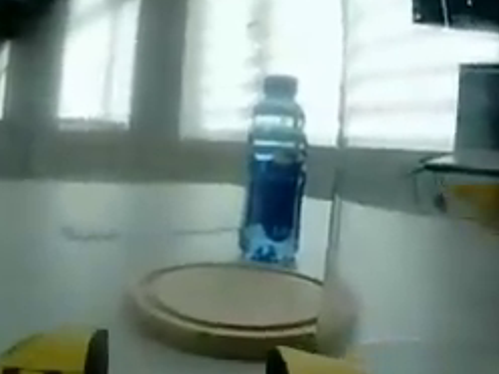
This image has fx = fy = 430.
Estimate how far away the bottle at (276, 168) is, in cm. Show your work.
Physical span ≈ 6.4 cm
Opposite edges: (247, 166), (303, 171)
Span in pixels = sqrt((303 - 247)^2 + (171 - 166)^2) = 56 px
Distance from the camera = focal length * physical span / span in pixels = 430 * 6.4 / 56 = 49.1 cm
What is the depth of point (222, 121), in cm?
235.2
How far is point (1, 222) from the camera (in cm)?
55.0
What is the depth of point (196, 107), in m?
2.552
